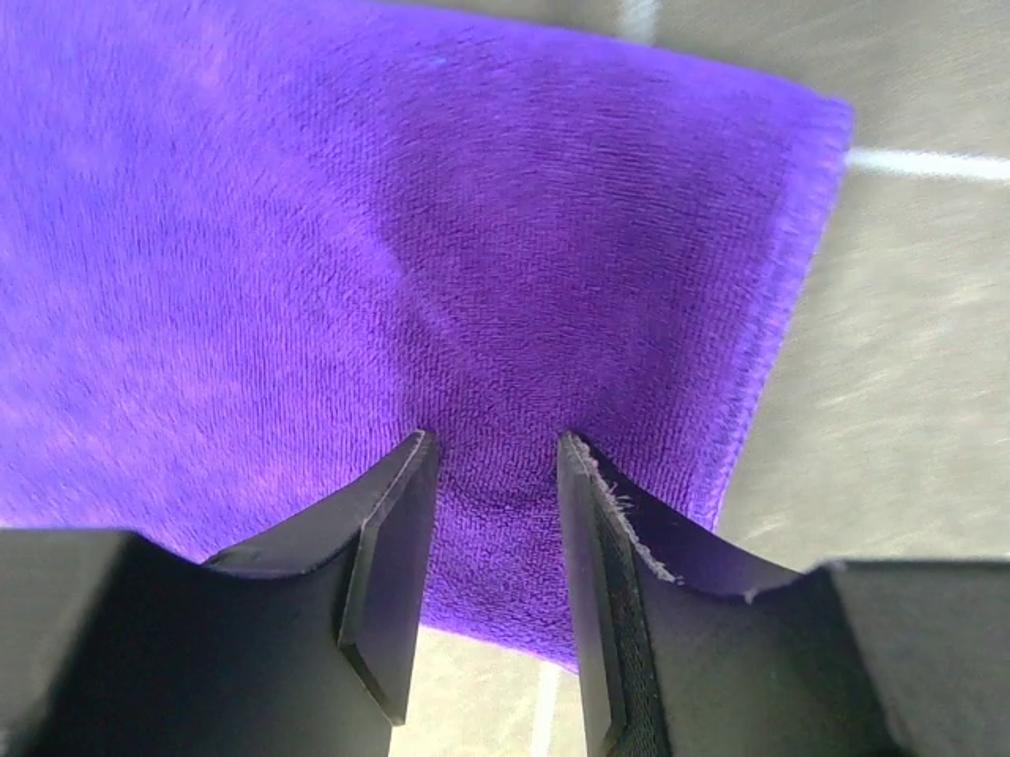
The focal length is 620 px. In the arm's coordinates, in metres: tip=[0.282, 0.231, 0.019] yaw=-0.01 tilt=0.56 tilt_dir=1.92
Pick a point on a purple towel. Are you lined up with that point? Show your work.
Purple towel: at (310, 232)
Where the gripper would land: (499, 445)
Offset right in the image ≈ -0.046 m
Offset up in the image ≈ 0.051 m
Image right, in the arm's axes = (cos(yaw), sin(yaw)) = (cos(-0.01), sin(-0.01)) = (1.000, -0.010)
Image up, in the arm's axes = (-sin(yaw), cos(yaw)) = (0.010, 1.000)
Move = offset right · image right + offset up · image up = -0.046 · (1.000, -0.010) + 0.051 · (0.010, 1.000) = (-0.045, 0.051) m
Goal = tip + move = (0.282, 0.231) + (-0.045, 0.051) = (0.237, 0.282) m
Length of the move = √((-0.045)² + 0.051²) = 0.068 m
Lined up (within 0.02 m)? 0.068 ≥ 0.02, so no
